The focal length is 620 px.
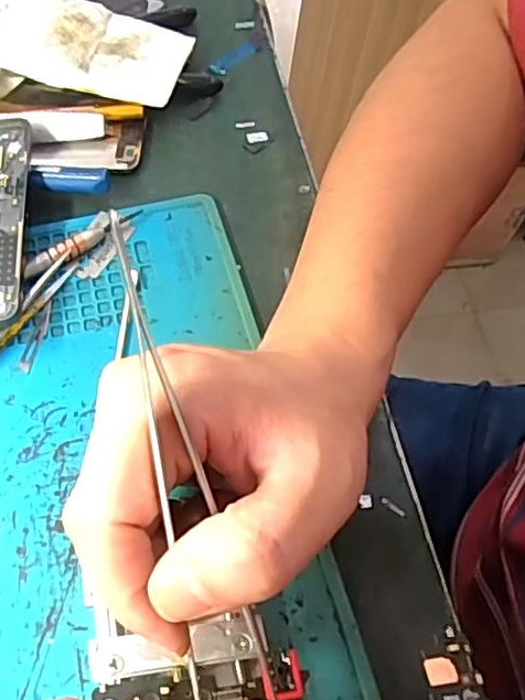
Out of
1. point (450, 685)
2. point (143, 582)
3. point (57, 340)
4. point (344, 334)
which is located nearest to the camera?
point (143, 582)

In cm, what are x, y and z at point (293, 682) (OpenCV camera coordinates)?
(0.8, 10.5, 19.3)

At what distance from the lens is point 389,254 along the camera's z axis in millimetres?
257

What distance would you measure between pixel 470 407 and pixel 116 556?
43.9 cm

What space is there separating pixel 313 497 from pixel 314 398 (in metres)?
0.04

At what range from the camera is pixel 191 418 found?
0.537ft

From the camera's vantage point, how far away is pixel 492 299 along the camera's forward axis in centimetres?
127.2

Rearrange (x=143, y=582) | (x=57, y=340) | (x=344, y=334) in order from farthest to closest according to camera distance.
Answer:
(x=57, y=340)
(x=344, y=334)
(x=143, y=582)

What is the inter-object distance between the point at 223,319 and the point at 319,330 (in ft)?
0.24

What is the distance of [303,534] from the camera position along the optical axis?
0.15m

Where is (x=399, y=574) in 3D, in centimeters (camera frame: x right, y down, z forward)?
(4.9, 8.7, 24.6)

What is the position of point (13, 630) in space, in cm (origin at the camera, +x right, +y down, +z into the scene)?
(-9.3, 10.6, 21.3)

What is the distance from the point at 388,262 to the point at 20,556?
0.597 ft

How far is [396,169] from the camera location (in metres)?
0.28

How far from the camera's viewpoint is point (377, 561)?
246mm

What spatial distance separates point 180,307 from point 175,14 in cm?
21.3

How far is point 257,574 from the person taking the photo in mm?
145

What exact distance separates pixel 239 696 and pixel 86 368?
0.489 ft

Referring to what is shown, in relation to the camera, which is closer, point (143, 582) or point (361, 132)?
point (143, 582)

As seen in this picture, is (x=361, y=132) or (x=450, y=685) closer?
(x=450, y=685)

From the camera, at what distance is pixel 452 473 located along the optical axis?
50.9 cm

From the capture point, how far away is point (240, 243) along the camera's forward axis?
32.3 centimetres
